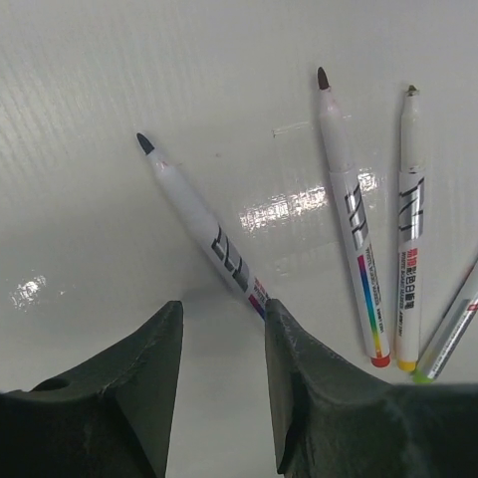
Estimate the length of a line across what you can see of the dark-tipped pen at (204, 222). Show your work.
Real size ~ 1.2 cm
Endpoints: (189, 235), (215, 215)
Size in pixels = sqrt((215 - 189)**2 + (235 - 215)**2) = 33 px
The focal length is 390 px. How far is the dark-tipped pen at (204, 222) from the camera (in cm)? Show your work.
Distance from the camera = focal length * real size / size in pixels = 390 * 1.2 / 33 = 14.2 cm
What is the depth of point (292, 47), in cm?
12.7
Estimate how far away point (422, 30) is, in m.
0.133
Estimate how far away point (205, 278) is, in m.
0.154
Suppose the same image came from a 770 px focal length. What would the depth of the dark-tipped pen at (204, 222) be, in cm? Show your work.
Distance from the camera = focal length * real size / size in pixels = 770 * 1.2 / 33 = 28.0 cm
